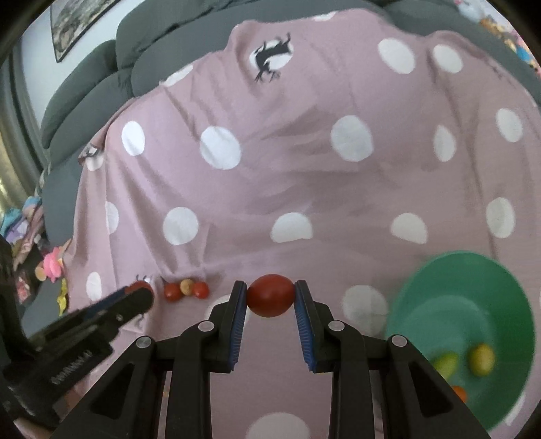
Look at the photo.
camera depth of the spot at (343,304): 214 mm
the spot at (284,282) depth (from camera): 113 mm
spatial distance the spot at (353,244) to the spot at (343,304): 125 mm
line length the spot at (346,315) to the spot at (284,282): 134 mm
the spot at (353,244) distance to camera: 315 mm
camera range to the spot at (352,335): 69 mm
distance camera to the spot at (363,172): 308 mm
